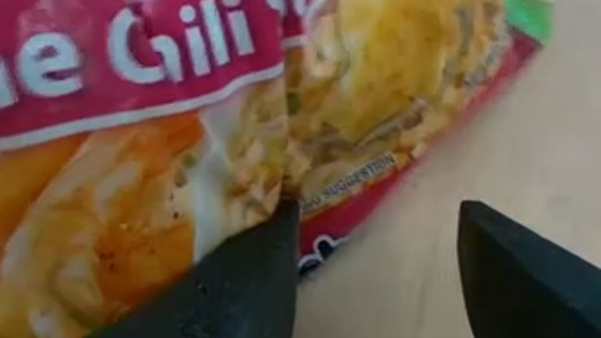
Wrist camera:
State whether the packet at (16, 127) appears left or right of the gripper.
Answer: left
